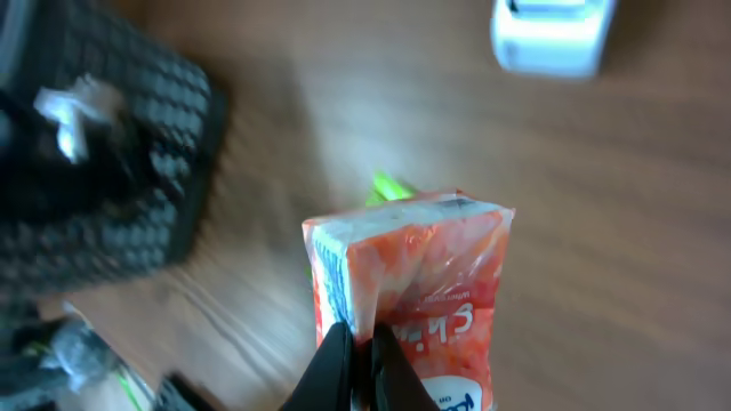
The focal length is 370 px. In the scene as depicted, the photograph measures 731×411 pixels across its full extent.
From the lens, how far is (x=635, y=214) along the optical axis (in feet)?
1.069

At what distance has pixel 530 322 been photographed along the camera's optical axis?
0.358 m

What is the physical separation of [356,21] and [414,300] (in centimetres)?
48.3

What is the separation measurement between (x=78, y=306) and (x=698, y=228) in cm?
101.1

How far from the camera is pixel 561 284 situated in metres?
0.349

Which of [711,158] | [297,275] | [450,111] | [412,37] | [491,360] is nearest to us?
[711,158]

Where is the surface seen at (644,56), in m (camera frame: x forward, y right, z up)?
(0.334, 0.258, 0.135)

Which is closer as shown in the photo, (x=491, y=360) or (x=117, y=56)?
(x=491, y=360)

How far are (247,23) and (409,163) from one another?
38.2cm

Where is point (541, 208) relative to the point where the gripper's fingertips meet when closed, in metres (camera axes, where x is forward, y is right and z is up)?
(0.268, 0.177, 0.031)

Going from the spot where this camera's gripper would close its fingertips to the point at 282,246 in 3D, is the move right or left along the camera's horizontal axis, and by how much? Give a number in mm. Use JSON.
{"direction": "left", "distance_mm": 110}

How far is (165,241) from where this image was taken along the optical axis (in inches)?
22.26

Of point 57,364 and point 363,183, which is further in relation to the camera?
point 57,364

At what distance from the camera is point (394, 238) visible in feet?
0.285

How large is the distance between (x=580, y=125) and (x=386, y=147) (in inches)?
8.11

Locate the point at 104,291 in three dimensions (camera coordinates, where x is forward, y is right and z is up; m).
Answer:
(0.728, -0.510, -0.173)

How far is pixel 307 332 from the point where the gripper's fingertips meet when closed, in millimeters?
416

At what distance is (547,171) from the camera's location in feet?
1.194

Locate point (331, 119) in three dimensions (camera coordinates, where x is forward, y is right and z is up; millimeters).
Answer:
(497, -40, 114)

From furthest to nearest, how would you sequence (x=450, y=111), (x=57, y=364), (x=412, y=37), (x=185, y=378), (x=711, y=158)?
(x=57, y=364) → (x=185, y=378) → (x=412, y=37) → (x=450, y=111) → (x=711, y=158)

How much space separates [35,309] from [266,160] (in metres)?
2.136

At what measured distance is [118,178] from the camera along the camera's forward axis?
46.4cm

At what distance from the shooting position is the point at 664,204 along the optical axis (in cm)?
31.7

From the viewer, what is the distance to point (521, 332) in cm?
36.2

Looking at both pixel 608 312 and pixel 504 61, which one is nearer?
pixel 608 312

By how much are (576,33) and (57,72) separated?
51.9 cm

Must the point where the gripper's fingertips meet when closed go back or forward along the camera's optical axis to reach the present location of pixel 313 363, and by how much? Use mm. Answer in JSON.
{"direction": "back", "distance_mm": 25}
